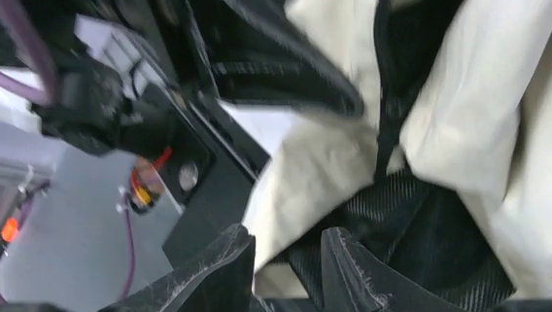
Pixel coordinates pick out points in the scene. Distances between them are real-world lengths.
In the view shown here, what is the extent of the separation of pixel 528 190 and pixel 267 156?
0.895 feet

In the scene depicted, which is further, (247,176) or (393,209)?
(247,176)

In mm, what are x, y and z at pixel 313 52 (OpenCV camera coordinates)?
(18, -48, 201)

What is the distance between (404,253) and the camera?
26.1 centimetres

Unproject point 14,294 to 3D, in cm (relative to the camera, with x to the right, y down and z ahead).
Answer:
(-45.4, 24.0, 73.3)

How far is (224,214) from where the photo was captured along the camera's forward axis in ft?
1.383

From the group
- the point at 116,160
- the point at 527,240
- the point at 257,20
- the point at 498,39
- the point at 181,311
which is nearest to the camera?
the point at 181,311

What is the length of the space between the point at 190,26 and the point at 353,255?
0.146 m

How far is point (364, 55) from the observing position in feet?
0.602

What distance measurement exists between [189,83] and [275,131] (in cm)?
17.9

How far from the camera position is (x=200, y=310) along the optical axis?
7.9 centimetres

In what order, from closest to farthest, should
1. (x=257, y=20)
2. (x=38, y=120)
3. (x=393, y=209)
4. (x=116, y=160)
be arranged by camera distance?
(x=257, y=20), (x=393, y=209), (x=38, y=120), (x=116, y=160)

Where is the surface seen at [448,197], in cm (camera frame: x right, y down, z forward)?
(10.7, 2.6, 25.5)

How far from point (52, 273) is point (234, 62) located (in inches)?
22.96

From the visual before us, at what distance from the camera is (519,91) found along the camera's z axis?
0.130 m

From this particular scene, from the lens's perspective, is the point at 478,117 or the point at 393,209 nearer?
the point at 478,117

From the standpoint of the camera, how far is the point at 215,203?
1.428ft

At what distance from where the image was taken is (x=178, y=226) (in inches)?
18.40

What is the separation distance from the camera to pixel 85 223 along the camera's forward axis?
61.8 centimetres

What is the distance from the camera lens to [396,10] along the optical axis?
0.576ft

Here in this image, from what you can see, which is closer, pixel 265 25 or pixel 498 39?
pixel 498 39

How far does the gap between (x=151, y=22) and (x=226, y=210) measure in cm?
24.3

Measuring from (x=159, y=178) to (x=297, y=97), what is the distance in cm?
32.7
